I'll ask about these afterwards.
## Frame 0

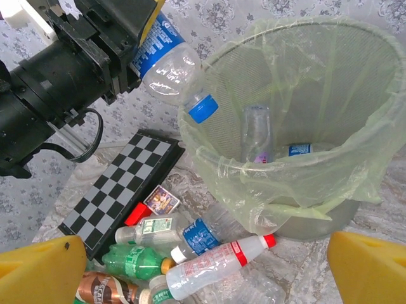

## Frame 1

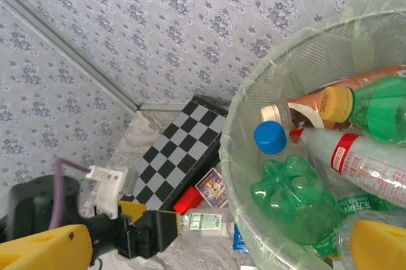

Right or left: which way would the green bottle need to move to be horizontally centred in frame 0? right
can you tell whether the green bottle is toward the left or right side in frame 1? right
